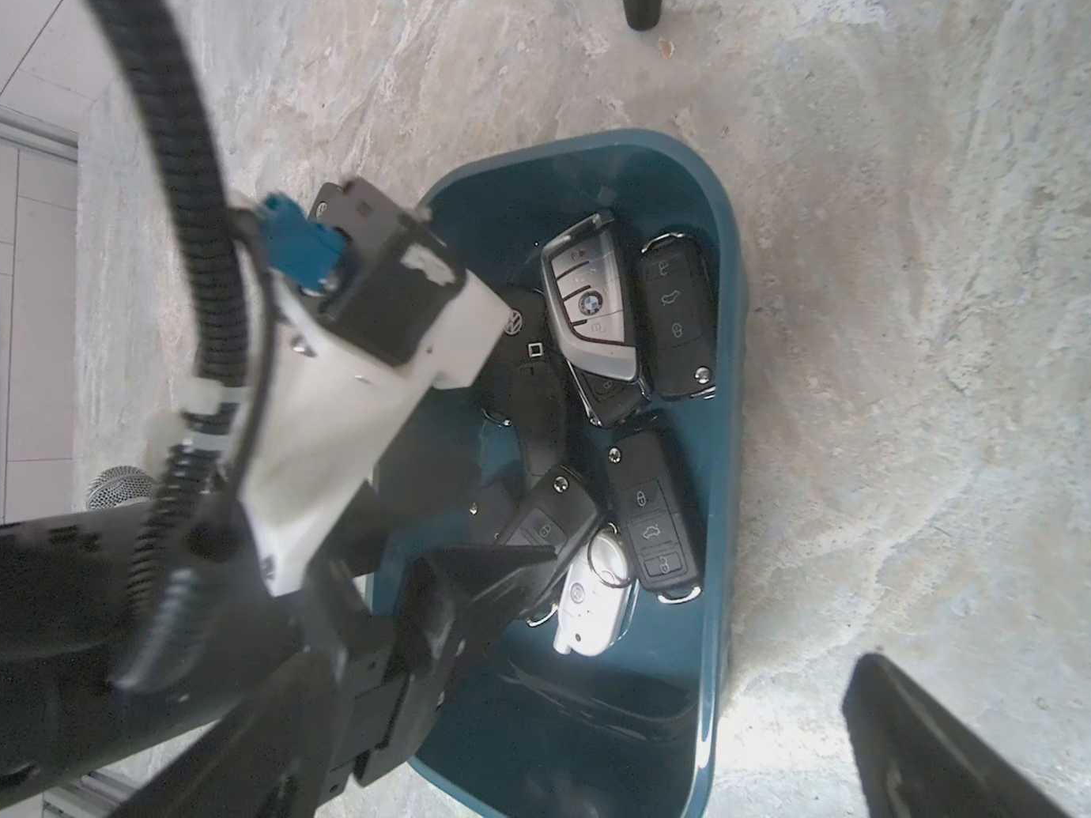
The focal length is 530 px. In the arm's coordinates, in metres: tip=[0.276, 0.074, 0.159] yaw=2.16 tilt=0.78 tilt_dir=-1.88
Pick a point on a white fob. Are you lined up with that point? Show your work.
White fob: at (592, 591)
Going straight down, the gripper lands at: (726, 577)
Gap right in the picture ≈ -0.080 m
Gap up in the picture ≈ -0.026 m
Picture right, in the arm's axes = (cos(yaw), sin(yaw)) = (cos(2.16), sin(2.16)) = (-0.556, 0.831)
Picture up, in the arm's axes = (-sin(yaw), cos(yaw)) = (-0.831, -0.556)
Move = gap right * picture right + gap up * picture up = -0.080 * (-0.556, 0.831) + (-0.026) * (-0.831, -0.556) = (0.066, -0.052) m
Target = tip + move = (0.276, 0.074) + (0.066, -0.052) = (0.342, 0.022) m
Length of the move = sqrt(0.066^2 + (-0.052)^2) = 0.084 m
Lined up (within 0.02 m)? 0.084 >= 0.02, so no
